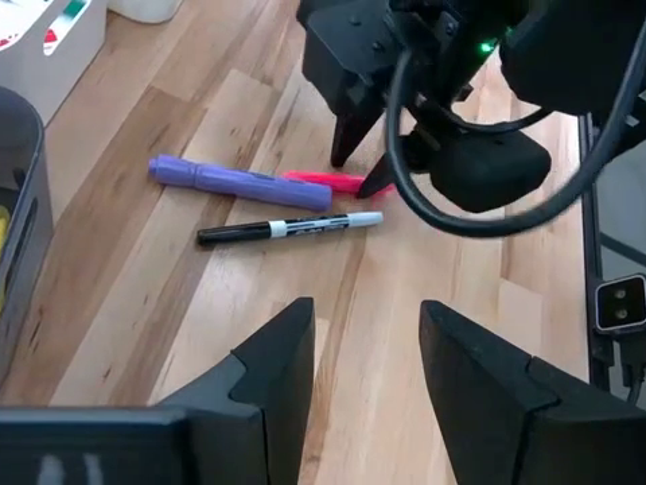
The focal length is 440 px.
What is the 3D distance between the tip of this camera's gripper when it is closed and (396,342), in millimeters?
203

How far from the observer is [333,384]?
27.5 cm

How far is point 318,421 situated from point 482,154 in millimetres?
182

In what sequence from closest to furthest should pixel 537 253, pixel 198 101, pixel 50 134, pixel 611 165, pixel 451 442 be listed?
pixel 451 442 < pixel 50 134 < pixel 198 101 < pixel 537 253 < pixel 611 165

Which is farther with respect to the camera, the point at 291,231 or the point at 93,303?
the point at 291,231

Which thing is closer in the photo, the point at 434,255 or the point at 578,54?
the point at 578,54

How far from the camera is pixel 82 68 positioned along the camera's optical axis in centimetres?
29.6

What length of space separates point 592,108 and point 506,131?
0.186 ft

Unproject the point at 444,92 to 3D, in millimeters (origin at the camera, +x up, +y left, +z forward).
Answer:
(82, -66, 235)

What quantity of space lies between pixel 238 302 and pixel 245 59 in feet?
0.663

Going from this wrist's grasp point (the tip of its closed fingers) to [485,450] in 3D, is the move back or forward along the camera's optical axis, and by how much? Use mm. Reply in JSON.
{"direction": "back", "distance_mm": 38}

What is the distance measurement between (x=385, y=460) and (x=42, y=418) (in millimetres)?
270

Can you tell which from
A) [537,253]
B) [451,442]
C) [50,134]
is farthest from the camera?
[537,253]

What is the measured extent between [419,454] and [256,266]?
0.528ft

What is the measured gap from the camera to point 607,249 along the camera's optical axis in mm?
1800

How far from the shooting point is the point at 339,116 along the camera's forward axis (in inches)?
10.43

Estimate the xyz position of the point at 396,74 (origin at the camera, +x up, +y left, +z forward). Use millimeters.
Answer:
(89, -39, 230)

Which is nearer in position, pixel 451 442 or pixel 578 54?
pixel 451 442

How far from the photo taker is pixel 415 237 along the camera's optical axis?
345mm

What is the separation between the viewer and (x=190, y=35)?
345 mm

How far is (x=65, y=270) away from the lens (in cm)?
24.8

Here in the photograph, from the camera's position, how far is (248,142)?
0.325 m

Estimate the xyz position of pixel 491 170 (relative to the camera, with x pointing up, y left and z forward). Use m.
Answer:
(0.038, -0.090, 0.231)

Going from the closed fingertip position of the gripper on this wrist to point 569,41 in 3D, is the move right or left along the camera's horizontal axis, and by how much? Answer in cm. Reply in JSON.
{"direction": "right", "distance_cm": 8.1}

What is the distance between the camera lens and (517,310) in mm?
351

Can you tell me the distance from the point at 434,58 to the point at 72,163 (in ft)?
0.736

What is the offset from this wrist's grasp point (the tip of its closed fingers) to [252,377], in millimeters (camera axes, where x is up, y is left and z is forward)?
(0, 24, -44)
